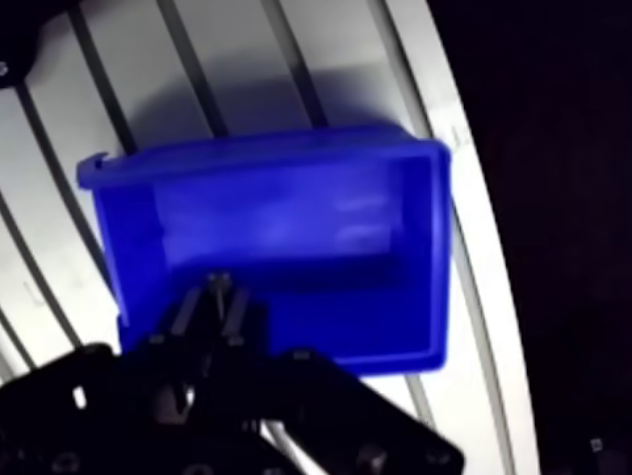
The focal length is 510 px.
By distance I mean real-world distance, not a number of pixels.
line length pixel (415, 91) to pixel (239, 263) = 14cm
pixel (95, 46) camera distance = 25cm
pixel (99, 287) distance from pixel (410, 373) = 19cm
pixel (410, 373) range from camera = 22cm
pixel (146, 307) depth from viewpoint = 27cm
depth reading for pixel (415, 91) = 26cm
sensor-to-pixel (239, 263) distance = 28cm
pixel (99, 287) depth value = 29cm
